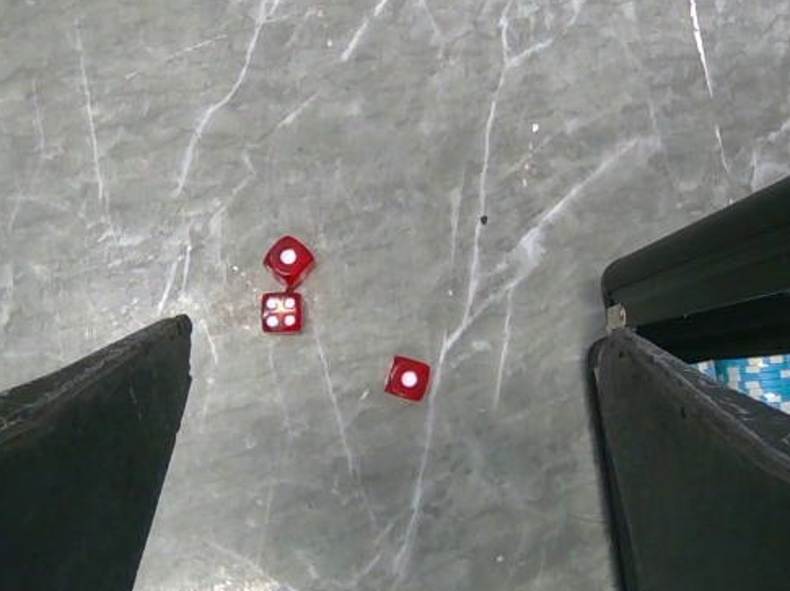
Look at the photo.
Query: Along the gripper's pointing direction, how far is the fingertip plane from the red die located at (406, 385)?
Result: around 72 millimetres
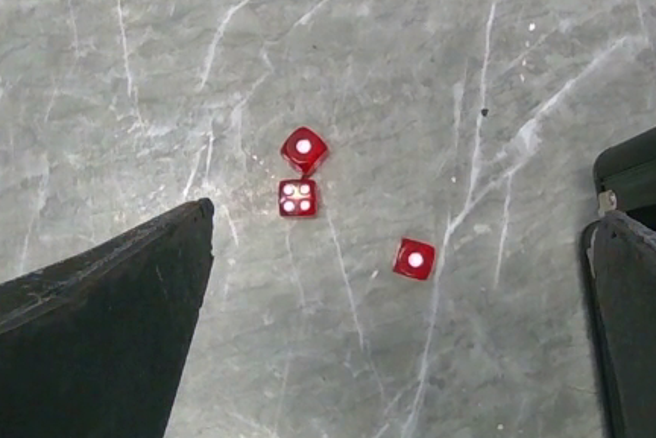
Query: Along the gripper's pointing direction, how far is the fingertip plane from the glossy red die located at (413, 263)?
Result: around 73 millimetres
